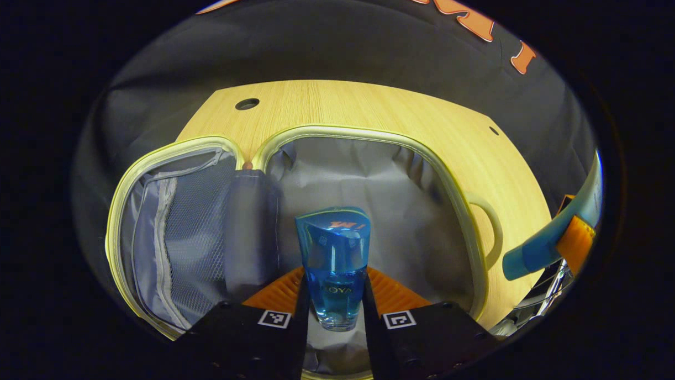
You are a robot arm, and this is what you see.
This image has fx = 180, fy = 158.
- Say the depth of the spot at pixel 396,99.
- Roughly 46.1 cm.
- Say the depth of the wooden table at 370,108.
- Roughly 42.7 cm.
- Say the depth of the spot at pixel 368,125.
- Roughly 40.1 cm.
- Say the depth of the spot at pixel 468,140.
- Roughly 46.2 cm.
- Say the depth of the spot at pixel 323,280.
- Roughly 10.0 cm.
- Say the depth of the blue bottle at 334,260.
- Roughly 9.5 cm.
